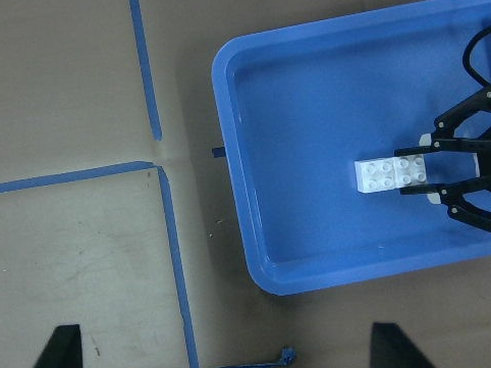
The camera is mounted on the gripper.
Input: sideways move needed to align with the blue tray at <319, 96>?
Output: 12.1 cm right
Input: Along the approach axis only, how far from the fingertips to the blue tray at <319, 96>?
Output: 35.7 cm
Input: Q: Based on the wrist camera image, which vertical direction must the end effector shift to point directly at the blue tray at <319, 96>?
Output: Up
